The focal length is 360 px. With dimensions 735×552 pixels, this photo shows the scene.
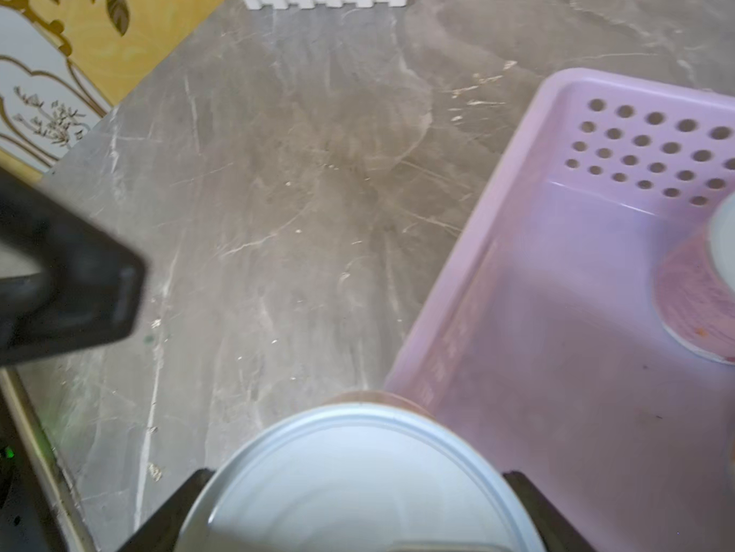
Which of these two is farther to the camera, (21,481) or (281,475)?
(21,481)

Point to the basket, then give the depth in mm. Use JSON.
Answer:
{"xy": [695, 149], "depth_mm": 206}

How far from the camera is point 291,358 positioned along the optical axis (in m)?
0.266

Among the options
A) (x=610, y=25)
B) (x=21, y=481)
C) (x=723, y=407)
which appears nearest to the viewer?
(x=723, y=407)

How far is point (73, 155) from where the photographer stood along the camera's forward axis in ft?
1.337

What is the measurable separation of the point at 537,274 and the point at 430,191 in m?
0.101

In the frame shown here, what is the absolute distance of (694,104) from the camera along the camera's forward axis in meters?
0.191

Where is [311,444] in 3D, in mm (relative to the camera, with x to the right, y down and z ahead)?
(-12, 32, 73)

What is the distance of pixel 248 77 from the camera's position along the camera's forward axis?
0.396m

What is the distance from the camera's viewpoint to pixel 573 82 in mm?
210

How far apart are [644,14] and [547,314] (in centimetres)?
27.2

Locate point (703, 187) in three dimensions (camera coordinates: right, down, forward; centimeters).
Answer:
(19.4, -4.8, 22.1)

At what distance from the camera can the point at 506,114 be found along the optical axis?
31.2 cm

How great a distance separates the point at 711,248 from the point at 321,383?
0.227 m

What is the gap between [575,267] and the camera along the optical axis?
25.2cm

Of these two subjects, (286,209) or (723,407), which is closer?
(723,407)

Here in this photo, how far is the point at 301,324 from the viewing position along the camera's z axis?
0.275m

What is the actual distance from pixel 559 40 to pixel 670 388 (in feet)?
0.915
